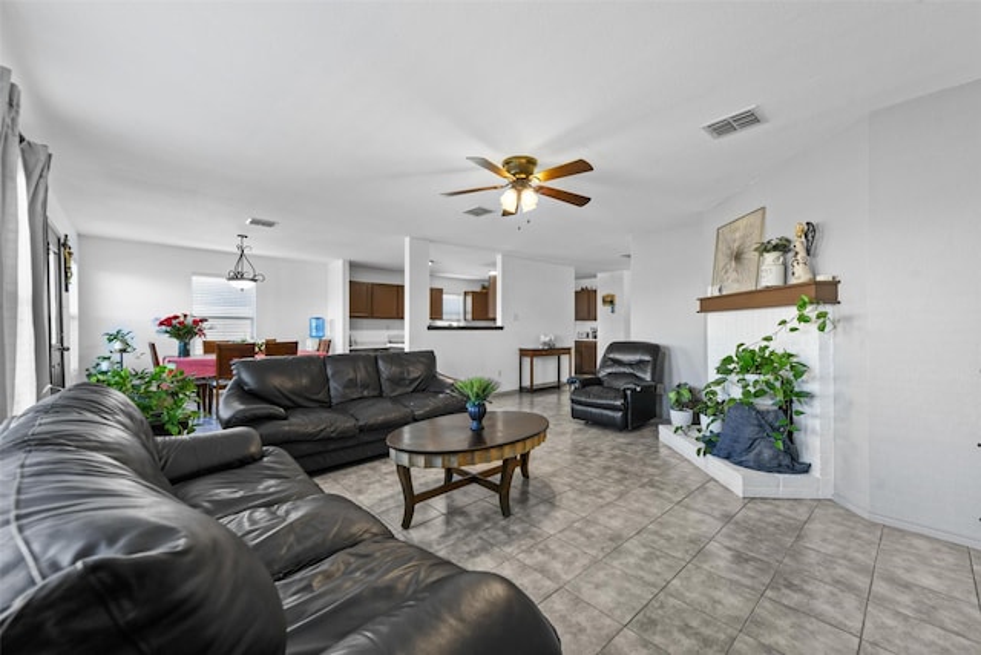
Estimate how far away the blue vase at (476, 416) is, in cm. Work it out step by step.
Edge pixels: (476, 402), (476, 431)
Physical size ≈ 19.7 cm
Size in the image = 431 - 402 = 29 px
Focal length ≈ 400 px
Distance = focal length * physical size / size in the image = 400 * 19.7 / 29 = 271.7 cm
